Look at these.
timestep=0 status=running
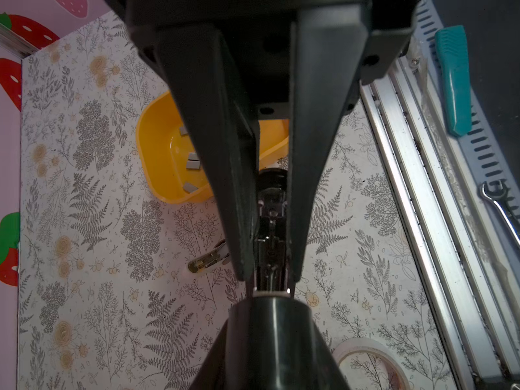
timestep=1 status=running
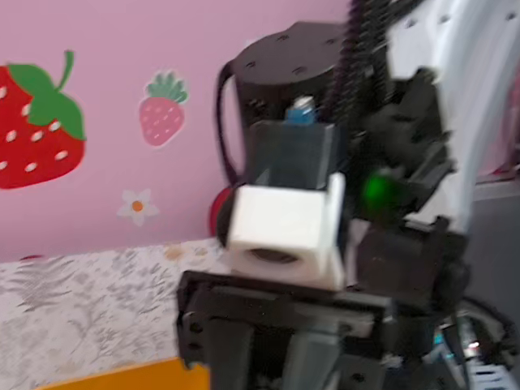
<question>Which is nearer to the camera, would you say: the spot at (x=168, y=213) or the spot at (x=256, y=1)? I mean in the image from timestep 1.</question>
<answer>The nearer one is the spot at (x=256, y=1).</answer>
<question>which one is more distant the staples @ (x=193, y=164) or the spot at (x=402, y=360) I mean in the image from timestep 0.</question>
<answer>It's the staples @ (x=193, y=164).</answer>
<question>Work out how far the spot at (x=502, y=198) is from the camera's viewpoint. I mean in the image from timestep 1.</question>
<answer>I'd estimate 829 millimeters.</answer>
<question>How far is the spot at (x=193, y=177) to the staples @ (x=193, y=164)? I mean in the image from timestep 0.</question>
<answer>Best guess: 21 millimeters.</answer>
